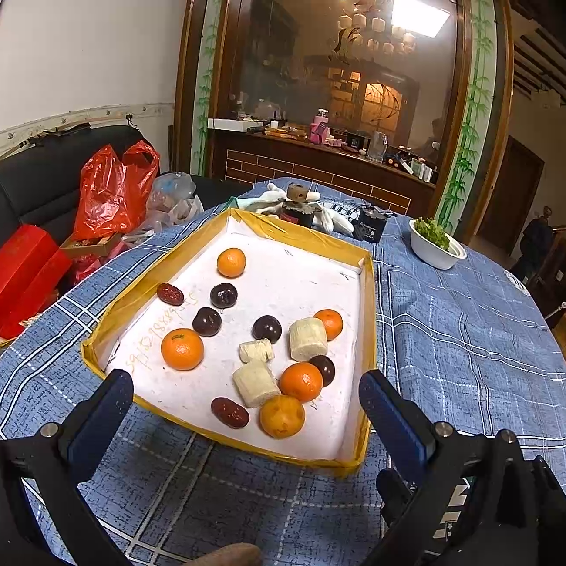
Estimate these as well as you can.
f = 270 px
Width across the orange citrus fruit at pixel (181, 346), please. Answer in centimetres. I'd put it at 3.6 centimetres.
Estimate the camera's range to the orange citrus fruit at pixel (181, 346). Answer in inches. Approximately 8.3 inches.
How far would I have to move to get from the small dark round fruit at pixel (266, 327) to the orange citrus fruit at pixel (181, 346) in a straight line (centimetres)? Estimated: 8.3 centimetres.
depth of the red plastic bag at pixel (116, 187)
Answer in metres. About 0.738 metres from the camera.
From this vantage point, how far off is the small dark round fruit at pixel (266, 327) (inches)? The depth is 9.9 inches.
